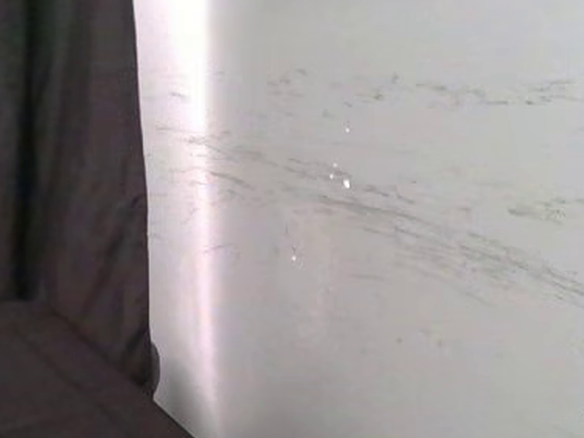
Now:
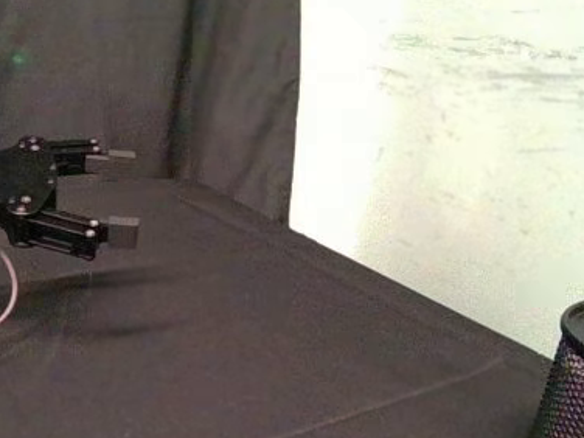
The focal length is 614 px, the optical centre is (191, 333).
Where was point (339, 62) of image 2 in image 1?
[194, 166]
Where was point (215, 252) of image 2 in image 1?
[30, 417]
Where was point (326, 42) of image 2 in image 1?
[182, 146]
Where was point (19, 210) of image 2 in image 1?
out of view
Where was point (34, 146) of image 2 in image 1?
out of view
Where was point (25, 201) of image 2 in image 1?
out of view
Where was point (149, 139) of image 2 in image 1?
out of view
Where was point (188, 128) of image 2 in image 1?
[38, 245]
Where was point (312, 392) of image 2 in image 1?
out of view
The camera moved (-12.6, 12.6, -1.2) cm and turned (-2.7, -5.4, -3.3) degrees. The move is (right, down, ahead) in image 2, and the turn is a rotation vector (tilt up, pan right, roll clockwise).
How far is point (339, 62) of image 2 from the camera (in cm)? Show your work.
Same point in image 1: (194, 166)
Lens distortion: small
Without the rotation = (194, 166) rotated by (2.7, 5.4, 3.3) degrees = (263, 136)
Disparity in x = 263 - 339 = -76 px
Pixels from centre = 263 - 191 = 72 px
Depth = (focal length · move right - pixels from centre · move ahead) / disparity = (614 · (-12.6) - 72 · (-1.2)) / (-76) = (-7736.4 - (-86.4)) / (-76) = -7650 / (-76) = 100.7 cm
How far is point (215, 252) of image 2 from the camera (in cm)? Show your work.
Same point in image 1: (30, 417)
Lens distortion: small
Without the rotation = (30, 417) rotated by (2.7, 5.4, 3.3) degrees = (88, 379)
Disparity in x = 88 - 215 = -127 px
Pixels from centre = 88 - 191 = -103 px
Depth = (focal length · move right - pixels from centre · move ahead) / disparity = (614 · (-12.6) - (-103) · (-1.2)) / (-127) = (-7736.4 - 123.6) / (-127) = -7860 / (-127) = 61.9 cm
